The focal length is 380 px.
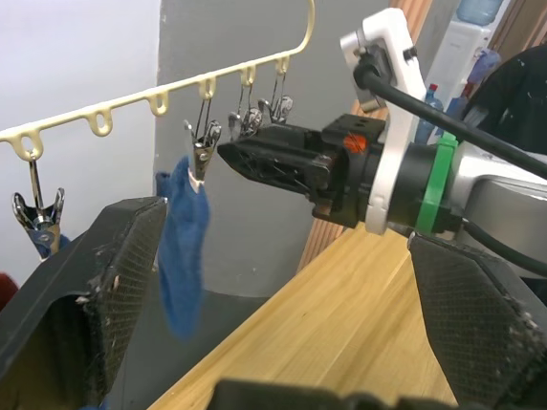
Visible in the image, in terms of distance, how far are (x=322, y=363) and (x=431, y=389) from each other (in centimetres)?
11.5

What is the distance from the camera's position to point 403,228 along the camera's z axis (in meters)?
0.21

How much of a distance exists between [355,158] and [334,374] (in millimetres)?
285

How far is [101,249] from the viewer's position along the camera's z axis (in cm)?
6.8

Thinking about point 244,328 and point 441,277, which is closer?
point 441,277

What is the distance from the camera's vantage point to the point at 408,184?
0.638 ft

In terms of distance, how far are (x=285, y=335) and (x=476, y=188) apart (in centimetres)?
31.2

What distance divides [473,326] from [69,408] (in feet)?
0.26

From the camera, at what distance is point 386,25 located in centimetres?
17.5

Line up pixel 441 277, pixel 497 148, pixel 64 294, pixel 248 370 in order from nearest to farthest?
pixel 64 294
pixel 441 277
pixel 497 148
pixel 248 370

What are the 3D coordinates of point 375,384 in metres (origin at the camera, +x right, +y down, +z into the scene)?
(0.107, 0.190, 0.394)

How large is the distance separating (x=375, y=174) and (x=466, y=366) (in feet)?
0.44

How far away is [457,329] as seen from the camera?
0.08m

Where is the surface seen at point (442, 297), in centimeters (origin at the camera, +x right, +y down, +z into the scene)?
(4.0, 2.2, 8.9)

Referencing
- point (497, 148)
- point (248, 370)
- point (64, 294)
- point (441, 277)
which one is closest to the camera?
point (64, 294)

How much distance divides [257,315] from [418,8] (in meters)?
0.61

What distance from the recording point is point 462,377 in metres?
0.08

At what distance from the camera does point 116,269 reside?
0.07m

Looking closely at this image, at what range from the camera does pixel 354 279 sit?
20.80 inches

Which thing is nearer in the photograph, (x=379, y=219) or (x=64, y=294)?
(x=64, y=294)

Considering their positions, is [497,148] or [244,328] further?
[244,328]

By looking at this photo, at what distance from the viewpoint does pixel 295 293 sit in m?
0.50

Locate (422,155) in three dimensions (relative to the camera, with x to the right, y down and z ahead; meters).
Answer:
(0.077, -0.026, 0.197)
